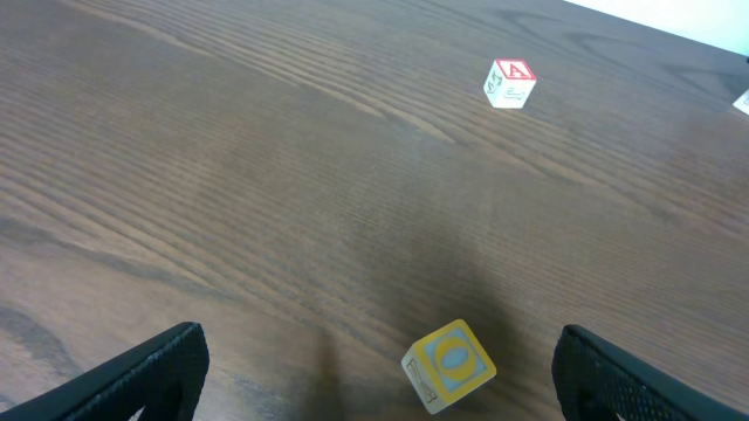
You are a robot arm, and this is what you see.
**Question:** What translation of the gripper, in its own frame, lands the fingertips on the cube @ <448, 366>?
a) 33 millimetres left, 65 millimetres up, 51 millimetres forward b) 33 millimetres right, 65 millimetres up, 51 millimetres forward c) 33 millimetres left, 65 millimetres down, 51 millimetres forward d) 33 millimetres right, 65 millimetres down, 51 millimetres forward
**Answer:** d

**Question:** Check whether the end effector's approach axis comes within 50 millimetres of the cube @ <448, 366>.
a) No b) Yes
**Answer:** a

